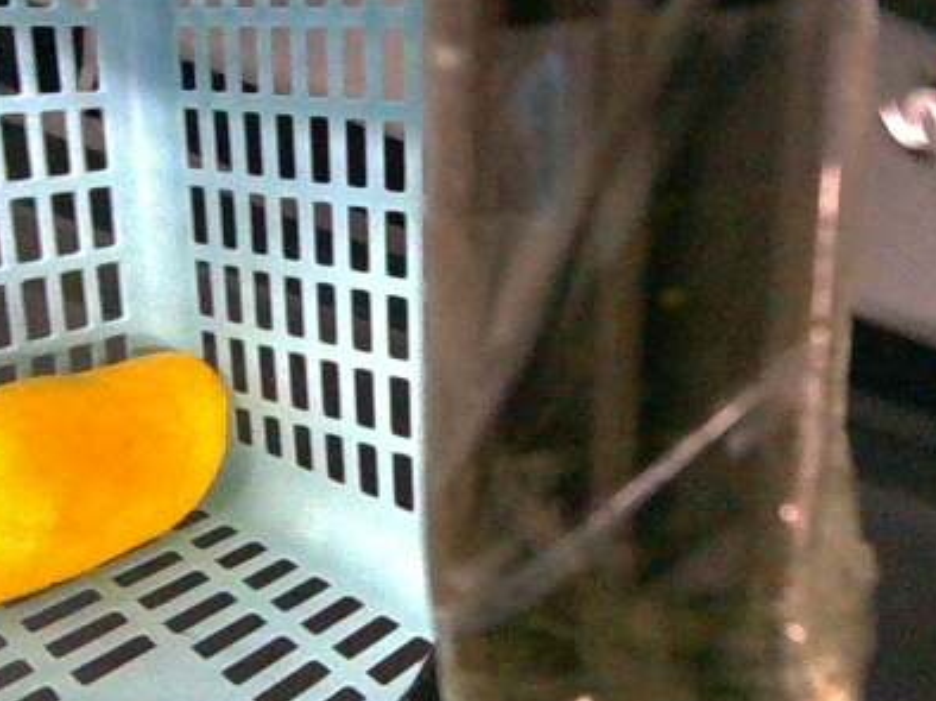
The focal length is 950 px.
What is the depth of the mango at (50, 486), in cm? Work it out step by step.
Physical size: about 6.3 cm
Opposite edges: (10, 383), (83, 571)
Size in the image = sqrt((83 - 10)^2 + (571 - 383)^2) = 202 px
Depth = focal length * physical size / size in the image = 950 * 6.3 / 202 = 29.6 cm
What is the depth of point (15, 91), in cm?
36.5
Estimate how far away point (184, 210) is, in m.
0.346
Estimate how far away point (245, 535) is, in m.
0.337
